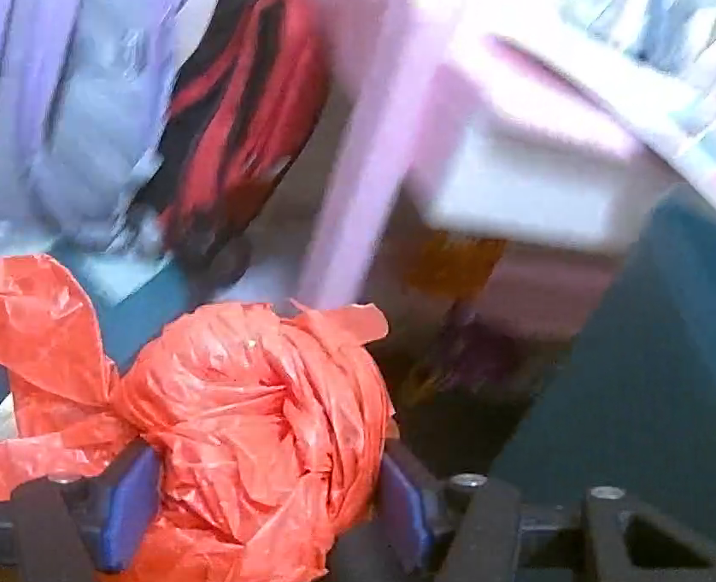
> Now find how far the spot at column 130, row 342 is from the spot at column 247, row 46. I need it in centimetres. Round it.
Looks like 35 cm.
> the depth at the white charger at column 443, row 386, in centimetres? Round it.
This photo doesn't show any white charger.
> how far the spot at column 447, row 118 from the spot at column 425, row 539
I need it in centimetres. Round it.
The distance is about 35 cm.
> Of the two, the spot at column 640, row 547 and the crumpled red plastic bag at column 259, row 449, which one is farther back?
That would be the crumpled red plastic bag at column 259, row 449.
